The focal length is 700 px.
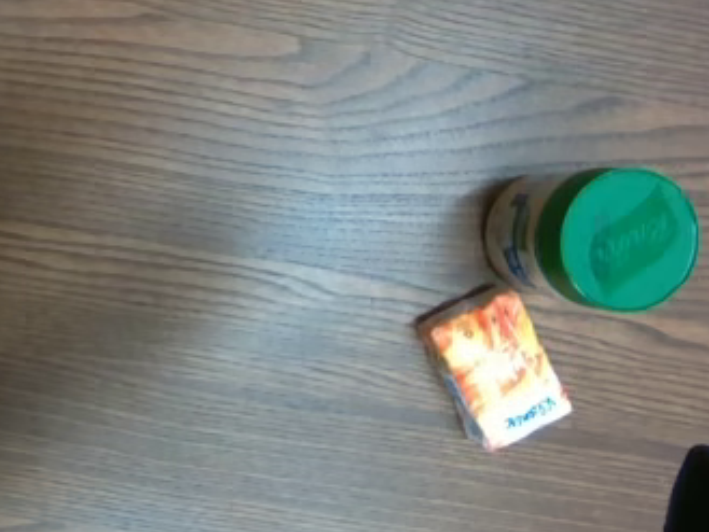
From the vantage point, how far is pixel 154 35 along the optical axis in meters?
0.36

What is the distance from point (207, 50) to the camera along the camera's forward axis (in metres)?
0.37

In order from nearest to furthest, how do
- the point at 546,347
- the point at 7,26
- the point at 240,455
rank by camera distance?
the point at 7,26, the point at 240,455, the point at 546,347

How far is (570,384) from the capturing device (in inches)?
16.91

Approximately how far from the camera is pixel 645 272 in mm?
339

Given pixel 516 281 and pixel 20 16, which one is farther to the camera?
pixel 516 281

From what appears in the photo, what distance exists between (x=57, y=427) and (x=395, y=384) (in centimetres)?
19.0

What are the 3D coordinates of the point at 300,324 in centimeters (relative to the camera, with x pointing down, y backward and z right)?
(3.2, -39.1, -3.1)

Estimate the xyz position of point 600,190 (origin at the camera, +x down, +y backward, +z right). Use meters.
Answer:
(-0.034, -0.330, 0.106)

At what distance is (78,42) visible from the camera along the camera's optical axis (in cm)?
35.0

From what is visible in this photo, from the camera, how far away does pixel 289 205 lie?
384mm

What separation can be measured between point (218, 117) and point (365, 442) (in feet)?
0.65

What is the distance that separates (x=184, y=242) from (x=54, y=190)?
75 mm

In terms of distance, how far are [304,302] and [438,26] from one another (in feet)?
0.55

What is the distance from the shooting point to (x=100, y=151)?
14.09 inches

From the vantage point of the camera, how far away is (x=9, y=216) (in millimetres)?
350

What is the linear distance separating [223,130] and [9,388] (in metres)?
0.18

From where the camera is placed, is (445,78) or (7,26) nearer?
(7,26)

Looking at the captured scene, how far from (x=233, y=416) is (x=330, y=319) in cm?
7.6

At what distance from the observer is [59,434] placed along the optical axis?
1.200 ft

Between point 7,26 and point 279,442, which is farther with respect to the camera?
point 279,442

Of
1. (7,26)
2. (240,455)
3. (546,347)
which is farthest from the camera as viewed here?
(546,347)

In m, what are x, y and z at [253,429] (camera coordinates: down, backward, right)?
(0.091, -0.390, -0.057)
